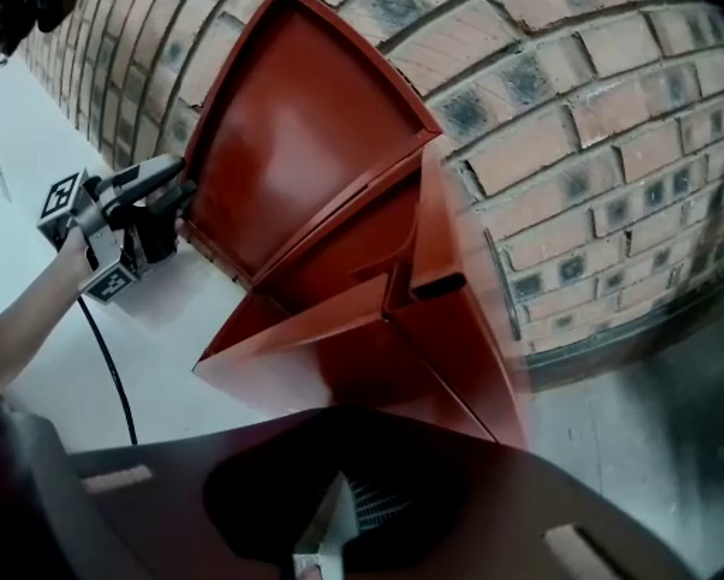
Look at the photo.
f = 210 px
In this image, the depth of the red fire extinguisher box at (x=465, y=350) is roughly forty-five millimetres.
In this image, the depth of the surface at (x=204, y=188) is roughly two hundred fifty-two millimetres.
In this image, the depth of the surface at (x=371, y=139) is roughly one hundred seventy-seven millimetres.
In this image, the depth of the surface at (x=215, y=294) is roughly three hundred sixty-seven millimetres.
